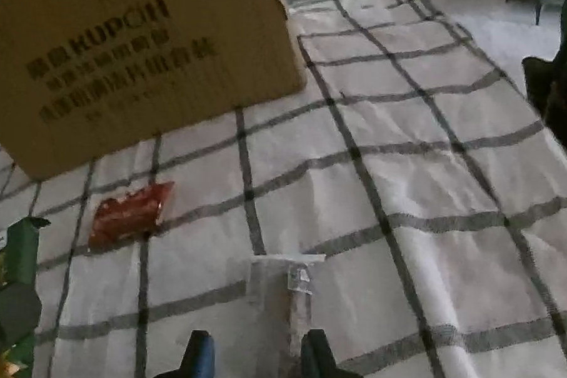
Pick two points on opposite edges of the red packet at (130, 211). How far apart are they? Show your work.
Real span ≈ 2.2 cm
Edges: (125, 196), (138, 235)
Span in the image = √((138 - 125)² + (235 - 196)²) = 41 px
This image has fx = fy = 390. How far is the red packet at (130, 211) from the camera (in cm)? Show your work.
Depth = focal length · real span / span in the image = 390 · 2.2 / 41 = 20.9 cm
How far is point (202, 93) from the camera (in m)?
0.24
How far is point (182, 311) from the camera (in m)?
0.17
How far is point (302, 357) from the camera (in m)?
0.12
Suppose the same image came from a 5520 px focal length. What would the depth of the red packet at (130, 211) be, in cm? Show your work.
Depth = focal length · real span / span in the image = 5520 · 2.2 / 41 = 296.2 cm
